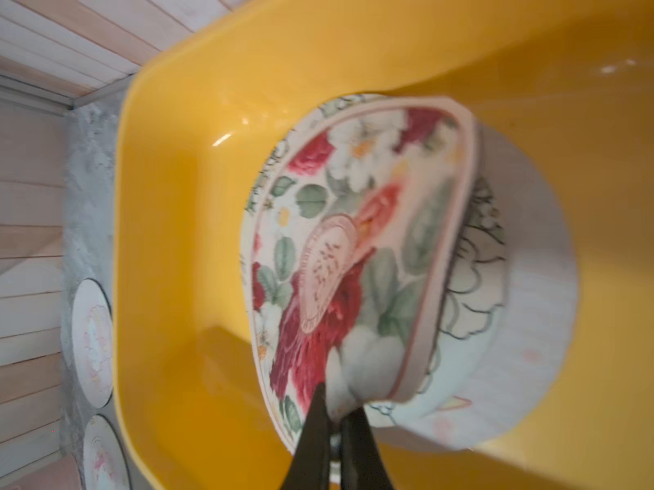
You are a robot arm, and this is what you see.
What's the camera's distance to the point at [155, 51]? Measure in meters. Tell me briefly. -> The depth of the point at [155, 51] is 0.341 metres.
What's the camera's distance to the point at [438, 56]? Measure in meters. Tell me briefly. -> The depth of the point at [438, 56] is 0.129 metres.
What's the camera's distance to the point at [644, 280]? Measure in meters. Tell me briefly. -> The depth of the point at [644, 280] is 0.100 metres.
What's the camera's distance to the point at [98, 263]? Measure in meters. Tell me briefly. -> The depth of the point at [98, 263] is 0.448 metres.
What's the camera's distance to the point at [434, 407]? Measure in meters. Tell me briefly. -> The depth of the point at [434, 407] is 0.139 metres.
